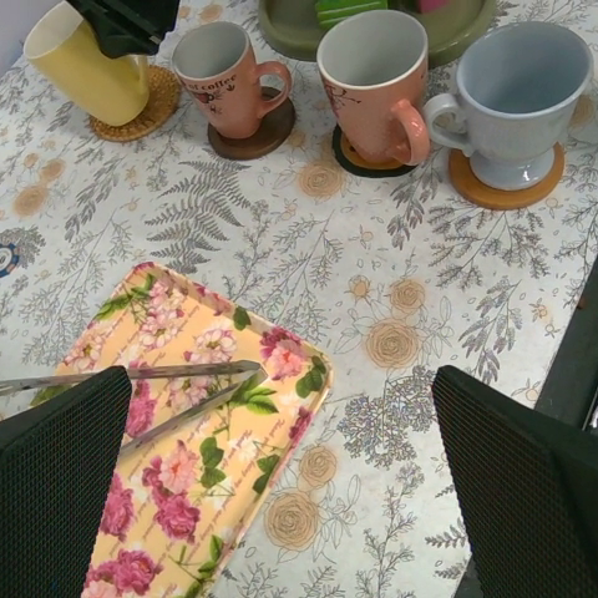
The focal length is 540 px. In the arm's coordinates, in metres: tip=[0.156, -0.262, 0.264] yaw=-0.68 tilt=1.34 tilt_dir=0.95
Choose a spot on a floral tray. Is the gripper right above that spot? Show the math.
Floral tray: pixel (188, 488)
Spot straight below the gripper: (371, 490)
Error right in the picture ≈ -0.133 m
Error up in the picture ≈ 0.003 m
Picture right, in the arm's axes = (cos(yaw), sin(yaw)) = (cos(-0.68), sin(-0.68)) = (0.778, -0.629)
Picture up, in the arm's axes = (-sin(yaw), cos(yaw)) = (0.629, 0.778)
Move = error right × picture right + error up × picture up = -0.133 × (0.778, -0.629) + 0.003 × (0.629, 0.778) = (-0.102, 0.086) m
New position = tip + move = (0.156, -0.262) + (-0.102, 0.086) = (0.054, -0.176) m
Distance to move = √((-0.102)² + 0.086²) = 0.133 m
Lined up (within 0.02 m)? 0.133 ≥ 0.02, so no
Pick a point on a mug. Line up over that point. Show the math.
Mug: pixel (525, 67)
Spot straight below the gripper: (371, 490)
Error right in the picture ≈ 0.139 m
Error up in the picture ≈ 0.277 m
Picture right, in the arm's axes = (cos(yaw), sin(yaw)) = (cos(-0.68), sin(-0.68)) = (0.778, -0.629)
Picture up, in the arm's axes = (-sin(yaw), cos(yaw)) = (0.629, 0.778)
Move = error right × picture right + error up × picture up = 0.139 × (0.778, -0.629) + 0.277 × (0.629, 0.778) = (0.282, 0.128) m
New position = tip + move = (0.156, -0.262) + (0.282, 0.128) = (0.438, -0.134) m
Distance to move = √(0.282² + 0.128²) = 0.310 m
Already lined up (within 0.02 m)? 0.310 ≥ 0.02, so no
